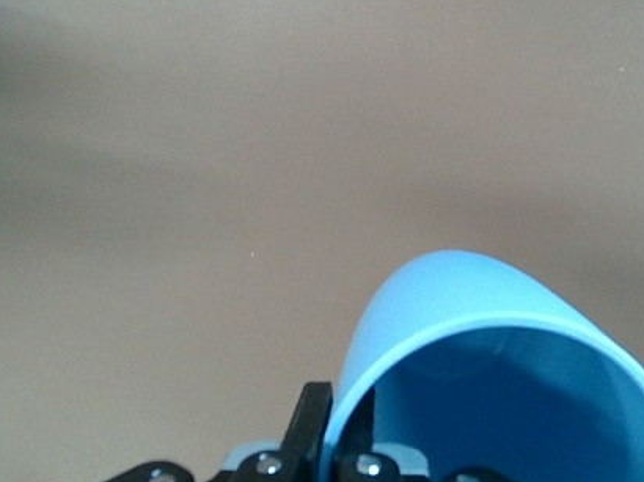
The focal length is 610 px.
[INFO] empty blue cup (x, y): (509, 427)
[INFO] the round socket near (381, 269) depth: round socket not found
